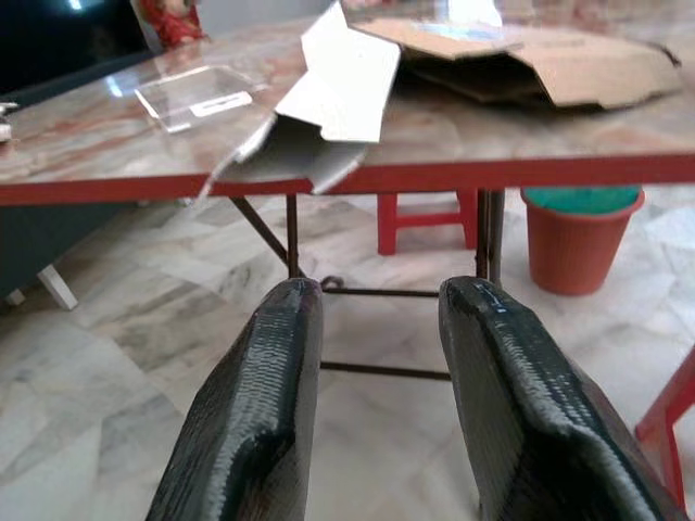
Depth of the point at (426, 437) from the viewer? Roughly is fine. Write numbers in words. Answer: Nine hundred fourteen millimetres
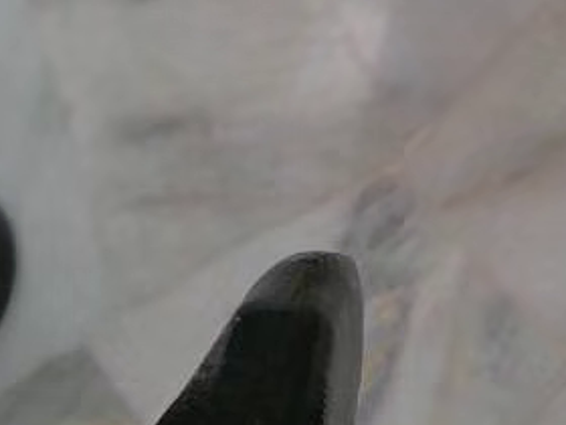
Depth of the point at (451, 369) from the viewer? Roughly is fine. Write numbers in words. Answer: Six hundred ninety-eight millimetres
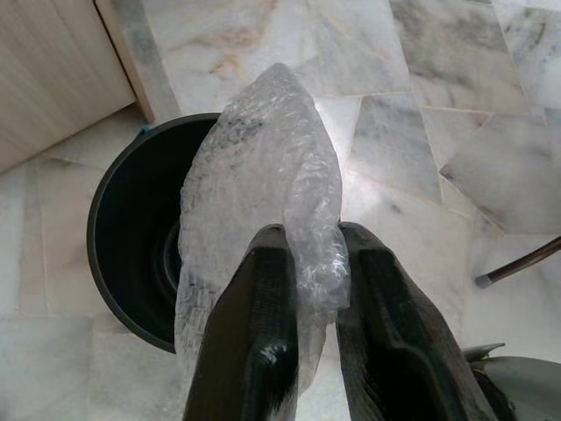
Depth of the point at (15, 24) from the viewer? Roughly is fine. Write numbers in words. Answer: Four hundred six millimetres
